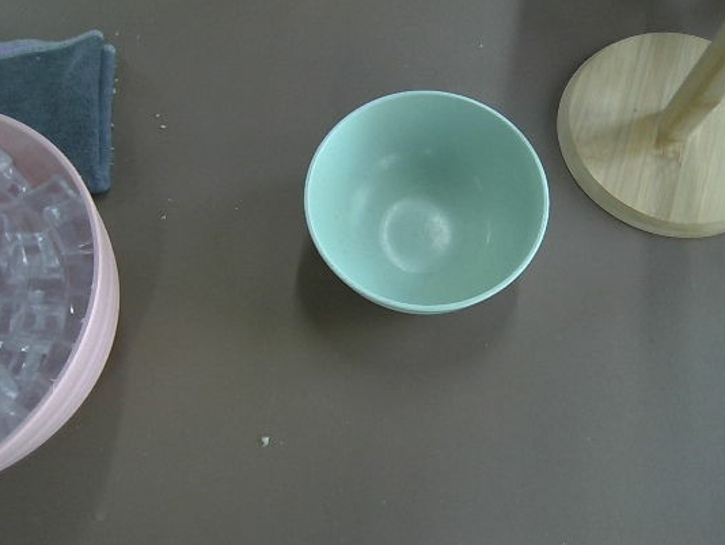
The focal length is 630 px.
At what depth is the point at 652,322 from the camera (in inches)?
14.67

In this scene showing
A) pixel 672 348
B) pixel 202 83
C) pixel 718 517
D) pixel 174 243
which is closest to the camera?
pixel 718 517

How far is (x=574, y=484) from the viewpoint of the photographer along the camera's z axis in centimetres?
34.4

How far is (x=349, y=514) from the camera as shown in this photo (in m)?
0.345

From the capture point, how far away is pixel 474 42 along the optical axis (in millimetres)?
446

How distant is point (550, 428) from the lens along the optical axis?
35.5cm

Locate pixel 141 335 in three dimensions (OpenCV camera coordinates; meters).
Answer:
(-0.133, 0.038, 0.384)

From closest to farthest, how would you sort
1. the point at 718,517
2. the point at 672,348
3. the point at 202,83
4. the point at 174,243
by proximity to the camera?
1. the point at 718,517
2. the point at 672,348
3. the point at 174,243
4. the point at 202,83

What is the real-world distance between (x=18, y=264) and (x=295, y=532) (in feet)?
0.680

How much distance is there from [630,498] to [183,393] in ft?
0.855

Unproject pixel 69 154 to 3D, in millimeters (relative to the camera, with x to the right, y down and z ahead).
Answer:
(-188, -76, 414)

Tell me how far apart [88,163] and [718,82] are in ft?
1.252

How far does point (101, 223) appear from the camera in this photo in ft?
1.034

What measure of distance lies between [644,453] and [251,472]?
0.729 ft

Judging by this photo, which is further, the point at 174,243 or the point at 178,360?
the point at 174,243

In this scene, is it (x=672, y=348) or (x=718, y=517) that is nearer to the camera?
(x=718, y=517)

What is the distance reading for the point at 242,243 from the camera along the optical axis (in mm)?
402

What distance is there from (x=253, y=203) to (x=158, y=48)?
0.470 ft

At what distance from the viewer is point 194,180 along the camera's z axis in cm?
41.9

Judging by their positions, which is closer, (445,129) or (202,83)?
(445,129)

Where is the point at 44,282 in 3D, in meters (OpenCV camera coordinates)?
(-0.167, 0.005, 0.336)

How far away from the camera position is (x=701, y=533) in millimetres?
332

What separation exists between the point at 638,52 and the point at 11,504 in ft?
1.576
